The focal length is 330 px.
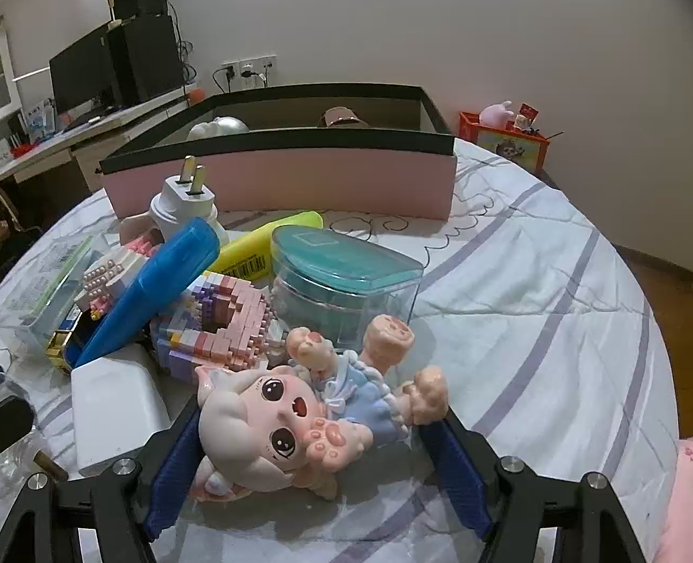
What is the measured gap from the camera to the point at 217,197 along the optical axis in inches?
8.80

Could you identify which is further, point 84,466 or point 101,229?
point 101,229

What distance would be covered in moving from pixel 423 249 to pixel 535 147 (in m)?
1.146

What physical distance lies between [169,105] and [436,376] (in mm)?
1358

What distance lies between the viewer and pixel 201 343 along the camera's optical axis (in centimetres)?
11.1

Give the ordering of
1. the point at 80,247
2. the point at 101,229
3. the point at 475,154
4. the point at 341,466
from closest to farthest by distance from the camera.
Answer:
the point at 341,466
the point at 80,247
the point at 101,229
the point at 475,154

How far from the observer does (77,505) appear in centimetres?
4.4

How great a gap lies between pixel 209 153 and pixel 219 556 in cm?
22.6

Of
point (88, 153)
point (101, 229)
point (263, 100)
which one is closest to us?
point (101, 229)

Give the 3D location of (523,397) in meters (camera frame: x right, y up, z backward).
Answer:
(0.072, -0.044, -0.113)

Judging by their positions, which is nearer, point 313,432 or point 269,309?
point 313,432

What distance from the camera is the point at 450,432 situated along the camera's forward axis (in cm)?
8.6

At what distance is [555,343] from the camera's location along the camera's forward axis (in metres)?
0.132

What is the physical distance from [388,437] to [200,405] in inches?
2.19

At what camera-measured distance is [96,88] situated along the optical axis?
98.9 centimetres

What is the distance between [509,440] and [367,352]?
2.55 inches

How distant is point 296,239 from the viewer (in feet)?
0.455

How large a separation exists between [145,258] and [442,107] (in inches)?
52.40

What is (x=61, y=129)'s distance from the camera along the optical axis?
4.034 feet

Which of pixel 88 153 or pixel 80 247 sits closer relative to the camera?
pixel 80 247

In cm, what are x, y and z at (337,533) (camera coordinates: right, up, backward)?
(-0.1, -7.7, -8.0)

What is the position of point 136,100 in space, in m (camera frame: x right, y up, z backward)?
(-0.754, 0.710, -0.915)

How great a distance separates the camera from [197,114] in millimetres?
348
